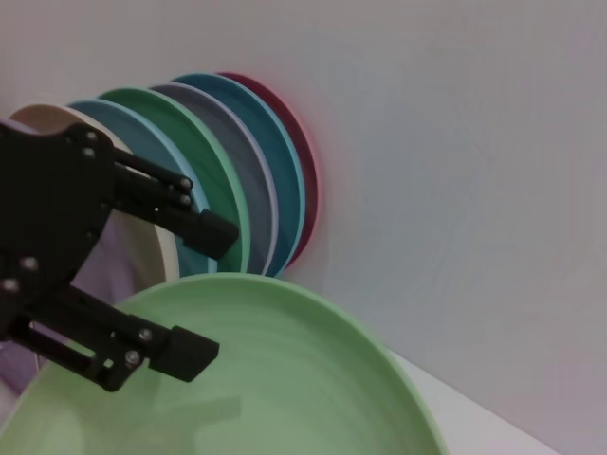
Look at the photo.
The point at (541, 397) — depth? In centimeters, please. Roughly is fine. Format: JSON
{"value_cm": 46}
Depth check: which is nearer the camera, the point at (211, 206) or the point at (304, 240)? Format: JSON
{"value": "point at (211, 206)"}
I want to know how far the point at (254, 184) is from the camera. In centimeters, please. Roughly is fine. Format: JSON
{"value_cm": 43}
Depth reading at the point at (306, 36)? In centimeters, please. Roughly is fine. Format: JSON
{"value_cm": 46}
